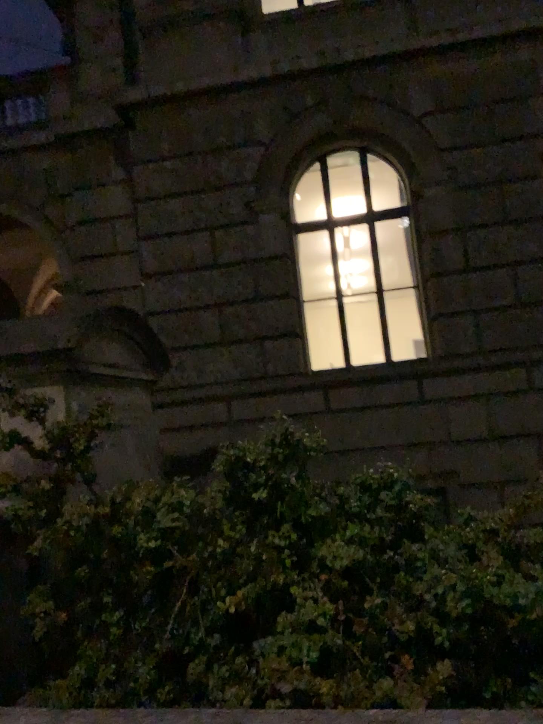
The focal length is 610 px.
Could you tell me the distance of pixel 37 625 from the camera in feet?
8.02

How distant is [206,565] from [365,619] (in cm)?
41

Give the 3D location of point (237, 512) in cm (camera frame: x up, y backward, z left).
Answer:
(-43, -167, 9)

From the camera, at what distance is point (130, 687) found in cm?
178

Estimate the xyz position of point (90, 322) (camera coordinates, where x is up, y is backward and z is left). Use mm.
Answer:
(213, -4066, 1208)

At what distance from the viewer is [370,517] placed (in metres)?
1.77

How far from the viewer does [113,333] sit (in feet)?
14.2

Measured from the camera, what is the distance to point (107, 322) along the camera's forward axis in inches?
168

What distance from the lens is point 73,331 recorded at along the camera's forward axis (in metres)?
3.80

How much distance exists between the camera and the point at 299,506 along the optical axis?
1625 millimetres

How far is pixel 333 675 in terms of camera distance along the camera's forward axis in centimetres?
131

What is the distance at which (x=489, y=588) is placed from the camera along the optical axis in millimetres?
1294

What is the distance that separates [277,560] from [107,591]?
2.86ft

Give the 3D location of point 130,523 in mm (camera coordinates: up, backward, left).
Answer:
(-418, -1496, 346)
